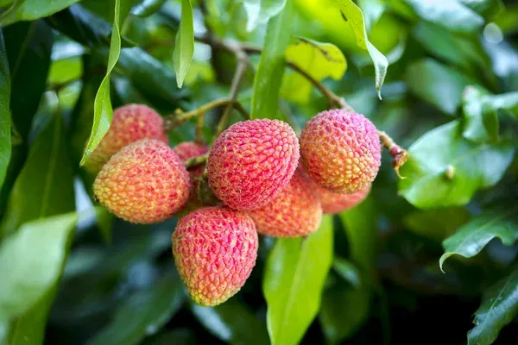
How much distance separates the camera from the bunch of lychee fruit at (236,185)? Answer in cm. Tell me briefly. Answer: That's 29.9 centimeters.
How far does the lychee fruit at (214,253) lie from the point of view of this shot? Answer in cm. Tell me briefly. Answer: 30.0 centimeters, roughly.
Next, the distance between the bunch of lychee fruit at (236,185) and the sunlit leaf at (451,167). Answer in cm. Tell me briefly. Answer: Looks like 10.1 centimeters.
How far apart, point to point, are the lychee fruit at (214,253) and the brown twig at (323,89)? Answer in cm. Tell me briefly. Answer: Straight line: 8.8 centimeters.
Check whether the distance from the camera to the sunlit leaf at (451,167) exceeds 81 centimeters. Reply YES or NO. Answer: NO
